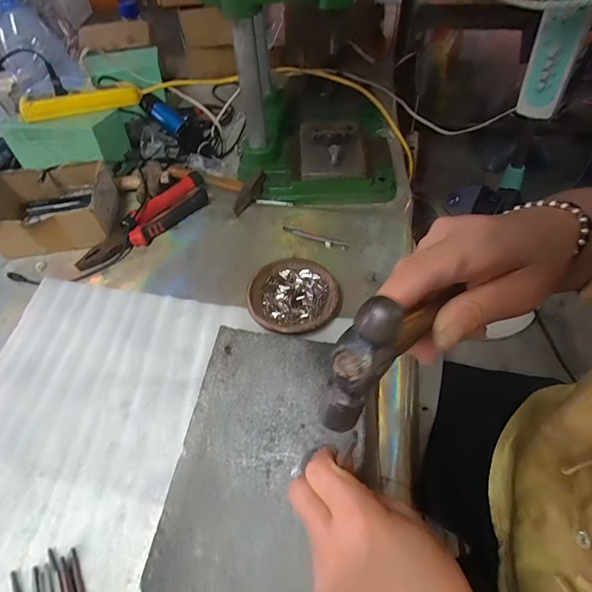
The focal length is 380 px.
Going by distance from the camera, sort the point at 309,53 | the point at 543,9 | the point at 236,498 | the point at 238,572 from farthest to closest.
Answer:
the point at 309,53 > the point at 543,9 > the point at 236,498 > the point at 238,572

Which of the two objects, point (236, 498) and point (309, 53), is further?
point (309, 53)

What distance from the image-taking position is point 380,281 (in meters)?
0.487

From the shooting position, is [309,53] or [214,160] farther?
[309,53]

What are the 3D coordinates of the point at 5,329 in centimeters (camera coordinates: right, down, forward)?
(-36.4, 4.2, 46.9)

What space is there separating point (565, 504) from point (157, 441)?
1.193ft

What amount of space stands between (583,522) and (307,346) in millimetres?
256

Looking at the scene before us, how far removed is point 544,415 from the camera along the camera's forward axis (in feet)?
1.457

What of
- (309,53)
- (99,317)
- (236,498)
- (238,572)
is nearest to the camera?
(238,572)

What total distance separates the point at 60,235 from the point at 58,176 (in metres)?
0.123

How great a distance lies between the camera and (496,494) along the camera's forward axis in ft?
1.302

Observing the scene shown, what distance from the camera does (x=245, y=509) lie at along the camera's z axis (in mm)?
286

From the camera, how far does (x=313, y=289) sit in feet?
1.551

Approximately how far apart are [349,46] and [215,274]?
0.722m

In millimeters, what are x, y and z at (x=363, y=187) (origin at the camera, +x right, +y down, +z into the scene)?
(106, -170, 586)

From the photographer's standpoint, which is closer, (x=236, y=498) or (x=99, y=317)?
(x=236, y=498)

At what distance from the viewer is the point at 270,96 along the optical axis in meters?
0.731

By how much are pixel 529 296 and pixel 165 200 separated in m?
0.523

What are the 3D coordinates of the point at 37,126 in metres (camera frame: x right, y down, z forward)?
(-0.404, -0.265, 0.587)

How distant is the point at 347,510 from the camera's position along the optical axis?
206 mm

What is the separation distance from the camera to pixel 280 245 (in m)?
0.541

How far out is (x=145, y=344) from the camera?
0.440 metres

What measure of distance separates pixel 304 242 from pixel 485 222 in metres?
0.363
